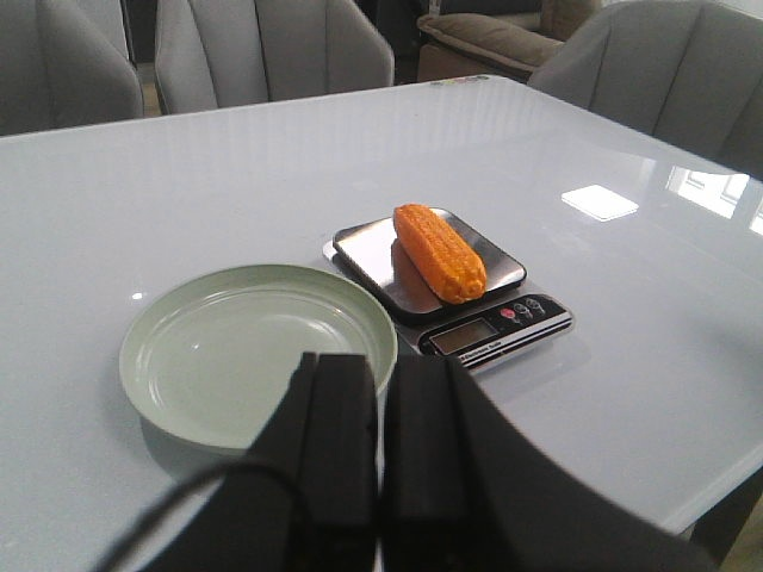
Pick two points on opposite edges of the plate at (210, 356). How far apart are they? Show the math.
Actual span ≈ 19.3 cm
Edges: (132, 401), (373, 298)
Span in the image = √((373 − 132)² + (401 − 298)²) = 262 px
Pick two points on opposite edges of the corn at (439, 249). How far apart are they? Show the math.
Actual span ≈ 4.5 cm
Edges: (418, 270), (457, 234)
Span in the image = √((457 − 418)² + (270 − 234)²) = 53 px
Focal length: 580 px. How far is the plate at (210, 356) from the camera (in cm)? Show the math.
Depth = focal length × actual span / span in the image = 580 × 19.3 / 262 = 42.7 cm
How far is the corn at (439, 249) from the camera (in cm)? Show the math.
Depth = focal length × actual span / span in the image = 580 × 4.5 / 53 = 49.2 cm
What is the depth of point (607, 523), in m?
0.065
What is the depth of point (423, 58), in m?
2.050
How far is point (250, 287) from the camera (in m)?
0.511
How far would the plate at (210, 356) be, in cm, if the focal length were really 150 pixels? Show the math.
Depth = focal length × actual span / span in the image = 150 × 19.3 / 262 = 11.0 cm
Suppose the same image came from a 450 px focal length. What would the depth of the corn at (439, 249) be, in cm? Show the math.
Depth = focal length × actual span / span in the image = 450 × 4.5 / 53 = 38.2 cm
